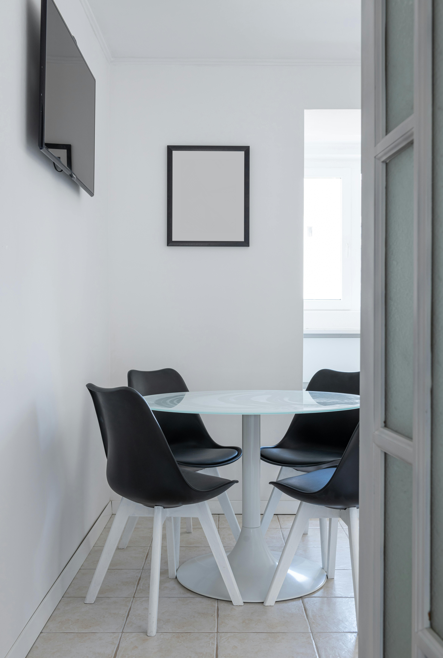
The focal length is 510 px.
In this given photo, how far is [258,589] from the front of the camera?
2.06m

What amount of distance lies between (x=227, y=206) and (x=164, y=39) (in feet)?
3.22

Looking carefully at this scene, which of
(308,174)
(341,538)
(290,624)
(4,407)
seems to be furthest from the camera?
(308,174)

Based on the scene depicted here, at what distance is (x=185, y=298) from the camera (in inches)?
121

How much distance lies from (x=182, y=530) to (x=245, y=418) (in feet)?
3.27

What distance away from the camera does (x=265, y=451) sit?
254 centimetres

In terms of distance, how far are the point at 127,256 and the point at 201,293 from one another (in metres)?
0.51

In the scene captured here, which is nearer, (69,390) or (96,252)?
(69,390)

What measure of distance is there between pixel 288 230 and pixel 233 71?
102 cm

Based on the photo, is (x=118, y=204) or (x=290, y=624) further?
(x=118, y=204)

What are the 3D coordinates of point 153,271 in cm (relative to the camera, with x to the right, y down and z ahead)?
(-41, -35, 308)

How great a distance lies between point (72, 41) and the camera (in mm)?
2023

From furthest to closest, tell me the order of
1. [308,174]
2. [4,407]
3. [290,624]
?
[308,174], [290,624], [4,407]

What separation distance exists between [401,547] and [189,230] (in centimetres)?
252

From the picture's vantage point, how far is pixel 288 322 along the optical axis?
3.08 m

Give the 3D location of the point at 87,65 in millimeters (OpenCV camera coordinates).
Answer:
(-638, -1257, 2426)

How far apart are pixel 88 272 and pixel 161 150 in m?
1.00

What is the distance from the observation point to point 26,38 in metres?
1.66

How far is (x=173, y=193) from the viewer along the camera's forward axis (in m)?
3.07

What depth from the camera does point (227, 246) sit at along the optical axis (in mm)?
3070

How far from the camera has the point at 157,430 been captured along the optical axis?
1.75 m

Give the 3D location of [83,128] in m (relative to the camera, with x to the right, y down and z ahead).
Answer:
(-0.61, -0.88, 2.24)

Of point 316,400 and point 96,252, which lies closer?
point 316,400
